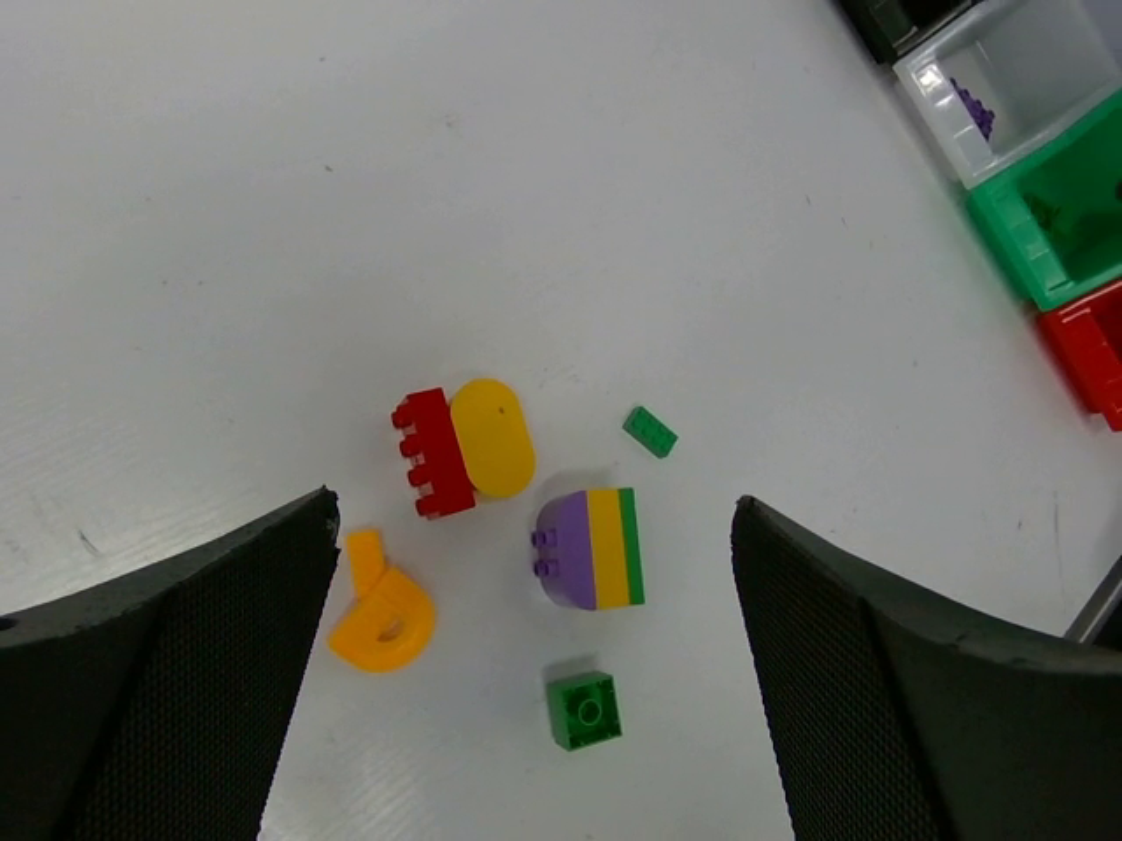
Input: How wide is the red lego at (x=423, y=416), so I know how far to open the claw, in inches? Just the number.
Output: 1
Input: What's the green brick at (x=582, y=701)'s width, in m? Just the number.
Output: 0.04
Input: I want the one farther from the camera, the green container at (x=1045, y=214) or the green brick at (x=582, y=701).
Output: green container
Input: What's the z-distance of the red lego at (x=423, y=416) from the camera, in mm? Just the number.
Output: 346
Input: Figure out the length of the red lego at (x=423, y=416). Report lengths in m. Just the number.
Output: 0.06
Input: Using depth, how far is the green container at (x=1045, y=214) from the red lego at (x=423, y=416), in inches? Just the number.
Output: 23
